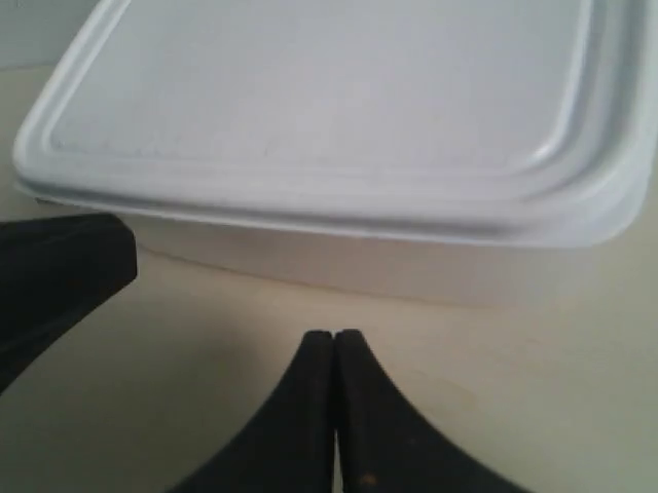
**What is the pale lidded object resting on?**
It is resting on a plain beige surface.

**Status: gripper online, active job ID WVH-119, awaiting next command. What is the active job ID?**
The active job ID is WVH-119.

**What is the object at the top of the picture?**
It is a whitish container with a rounded-corner lid.

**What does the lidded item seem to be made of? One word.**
Plastic

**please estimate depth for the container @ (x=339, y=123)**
5.4 in

